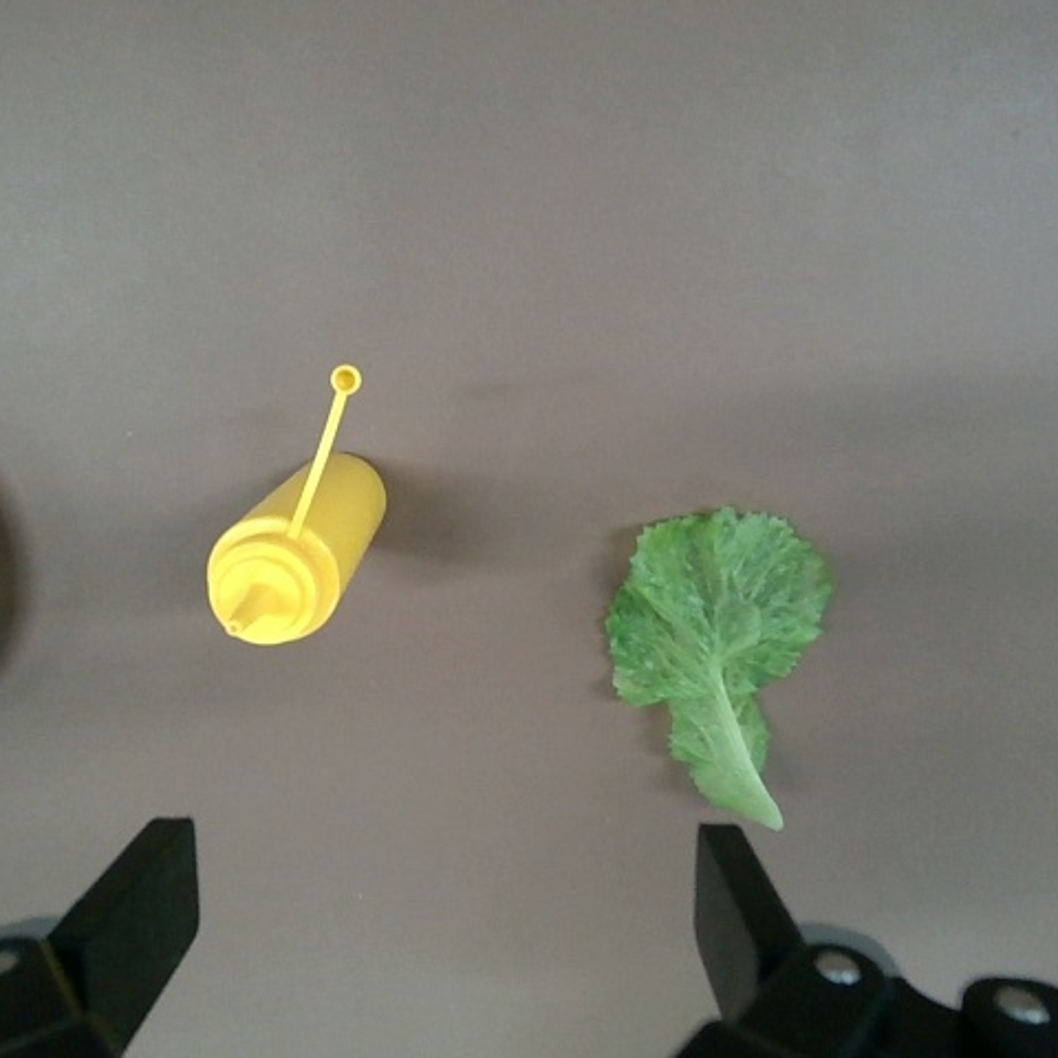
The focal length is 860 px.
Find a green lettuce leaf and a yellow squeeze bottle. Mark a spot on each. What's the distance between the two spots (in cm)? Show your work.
Green lettuce leaf: at (721, 596), depth ≈ 43.8 cm
Yellow squeeze bottle: at (281, 567), depth ≈ 29.2 cm
Gap across the image ≈ 18.8 cm
Depth gap = 43.8 - 29.2 = 14.6 cm
Total distance = sqrt(gap across the image^2 + depth gap^2) = sqrt(18.8^2 + 14.6^2) = 23.8 cm
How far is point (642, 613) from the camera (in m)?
0.451
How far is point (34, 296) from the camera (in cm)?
41.0
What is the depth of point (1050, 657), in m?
0.471
